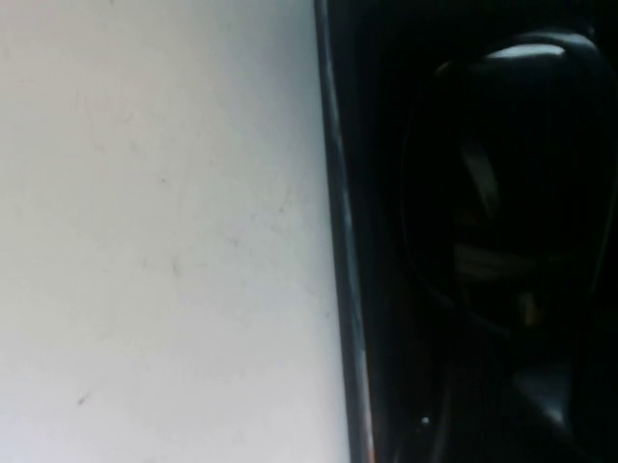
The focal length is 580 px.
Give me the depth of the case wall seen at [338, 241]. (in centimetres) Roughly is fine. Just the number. 14
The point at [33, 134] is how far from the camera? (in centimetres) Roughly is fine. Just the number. 14
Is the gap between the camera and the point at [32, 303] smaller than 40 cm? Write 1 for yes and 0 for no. 1
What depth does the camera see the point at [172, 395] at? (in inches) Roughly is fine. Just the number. 6
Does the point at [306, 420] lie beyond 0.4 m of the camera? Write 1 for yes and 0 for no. 0
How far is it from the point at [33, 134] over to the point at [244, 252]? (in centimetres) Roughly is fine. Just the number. 6
